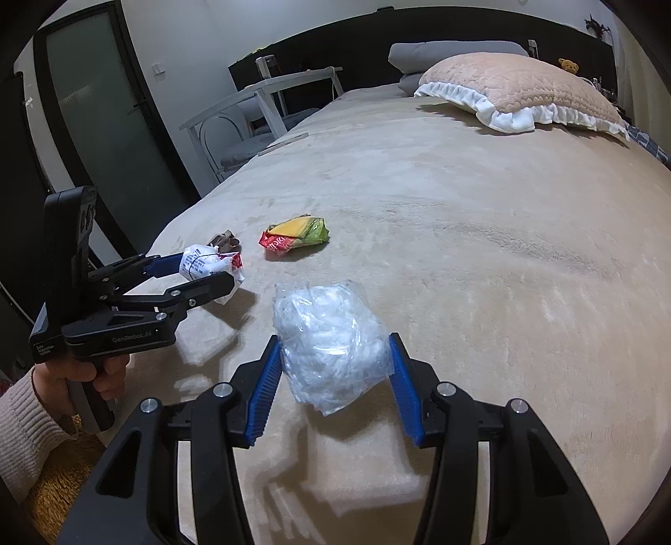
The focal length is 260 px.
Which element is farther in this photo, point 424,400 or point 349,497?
point 349,497

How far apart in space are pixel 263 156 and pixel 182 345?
55.0 cm

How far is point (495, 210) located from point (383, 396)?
0.204 m

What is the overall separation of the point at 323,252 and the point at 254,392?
179mm

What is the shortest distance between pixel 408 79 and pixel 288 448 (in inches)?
51.34

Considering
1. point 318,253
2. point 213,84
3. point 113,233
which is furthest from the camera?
point 213,84

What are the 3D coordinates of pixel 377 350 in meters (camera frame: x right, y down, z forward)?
(0.018, 0.029, 0.098)

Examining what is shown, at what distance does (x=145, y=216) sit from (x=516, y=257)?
66.55 inches

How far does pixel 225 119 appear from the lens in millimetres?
1329

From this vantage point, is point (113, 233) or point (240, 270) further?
point (113, 233)

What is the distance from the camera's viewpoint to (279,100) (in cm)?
162.9

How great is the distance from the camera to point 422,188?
27.3cm

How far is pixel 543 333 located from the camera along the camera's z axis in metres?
0.125

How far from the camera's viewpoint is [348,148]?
45.0cm

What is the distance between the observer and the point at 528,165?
10.08 inches

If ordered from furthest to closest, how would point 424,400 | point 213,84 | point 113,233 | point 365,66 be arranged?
1. point 213,84
2. point 365,66
3. point 113,233
4. point 424,400

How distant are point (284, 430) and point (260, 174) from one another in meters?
0.462

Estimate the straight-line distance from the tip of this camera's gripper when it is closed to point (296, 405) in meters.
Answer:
0.057

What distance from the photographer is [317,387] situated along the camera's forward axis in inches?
3.80

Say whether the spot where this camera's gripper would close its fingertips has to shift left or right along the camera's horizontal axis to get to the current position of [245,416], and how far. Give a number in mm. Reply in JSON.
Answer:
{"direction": "left", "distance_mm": 28}

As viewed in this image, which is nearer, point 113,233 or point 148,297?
point 148,297

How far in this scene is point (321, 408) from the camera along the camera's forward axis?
3.97 inches

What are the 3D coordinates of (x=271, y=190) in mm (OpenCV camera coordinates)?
(-94, -136, 377)

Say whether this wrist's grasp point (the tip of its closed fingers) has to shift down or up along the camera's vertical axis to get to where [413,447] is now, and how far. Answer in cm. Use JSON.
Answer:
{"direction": "down", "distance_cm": 5.6}

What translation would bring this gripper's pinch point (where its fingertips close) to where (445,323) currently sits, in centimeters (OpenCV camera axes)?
(7.5, -0.7, 2.9)

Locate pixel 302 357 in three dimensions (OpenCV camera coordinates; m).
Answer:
(-0.012, 0.032, 0.099)

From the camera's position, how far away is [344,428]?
0.134 metres
